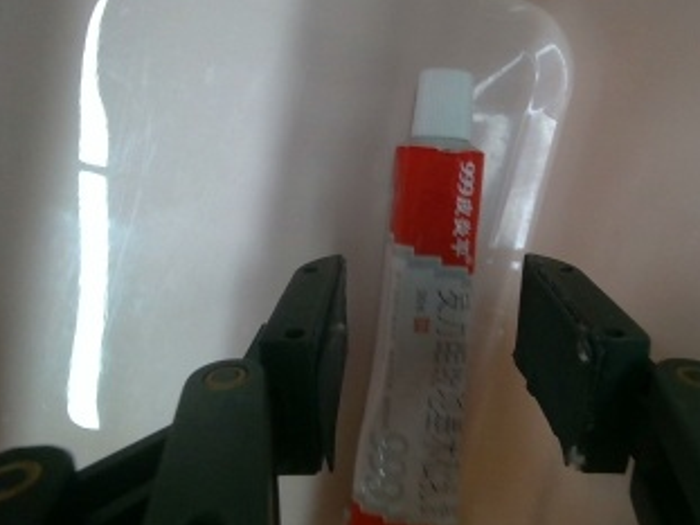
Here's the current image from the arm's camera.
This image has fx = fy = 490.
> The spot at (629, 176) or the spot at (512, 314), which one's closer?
spot at (629, 176)
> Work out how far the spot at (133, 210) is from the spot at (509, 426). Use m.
0.115
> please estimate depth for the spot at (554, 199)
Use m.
0.133
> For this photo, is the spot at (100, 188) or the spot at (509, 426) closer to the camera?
spot at (100, 188)
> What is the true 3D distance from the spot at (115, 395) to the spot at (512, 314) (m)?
0.108
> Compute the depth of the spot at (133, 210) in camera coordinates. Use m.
0.118
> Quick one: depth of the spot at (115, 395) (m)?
0.125
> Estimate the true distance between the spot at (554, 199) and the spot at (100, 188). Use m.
0.116
